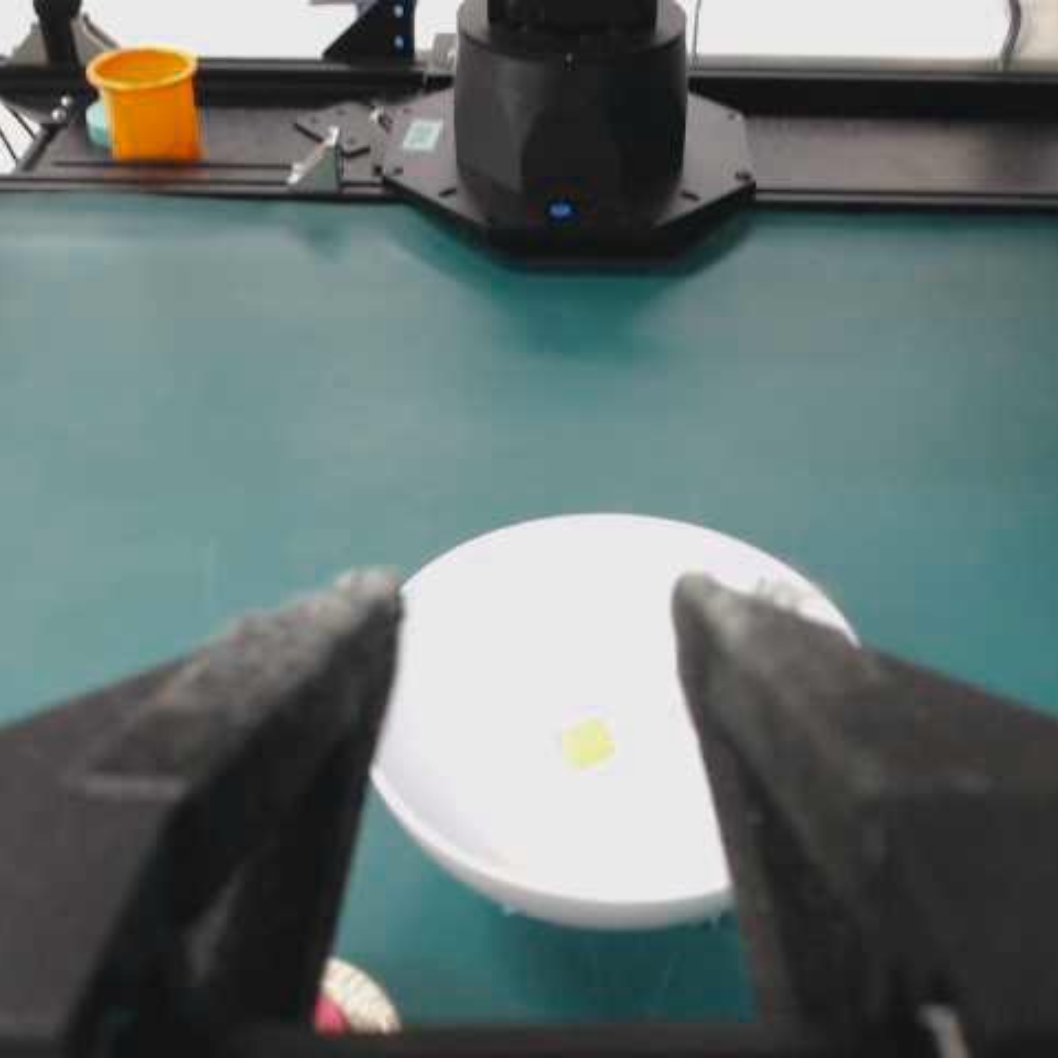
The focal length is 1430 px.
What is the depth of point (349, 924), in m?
0.428
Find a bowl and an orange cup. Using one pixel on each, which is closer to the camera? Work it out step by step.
Bowl: pixel (519, 662), depth ~ 47.6 cm
Orange cup: pixel (146, 100), depth ~ 82.4 cm
Depths: 47.6 < 82.4
Answer: bowl
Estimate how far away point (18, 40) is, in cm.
97.7
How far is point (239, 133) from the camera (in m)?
0.877
